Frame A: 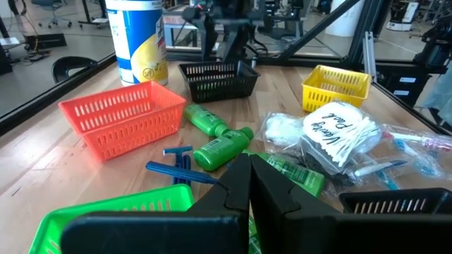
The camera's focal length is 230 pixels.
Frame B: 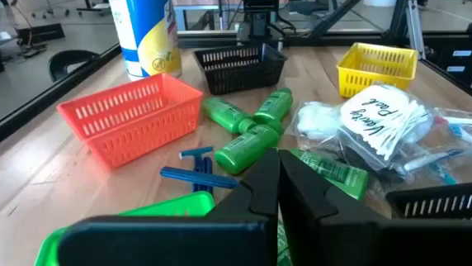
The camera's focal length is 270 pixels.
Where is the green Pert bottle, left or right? right
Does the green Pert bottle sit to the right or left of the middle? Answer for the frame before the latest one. right
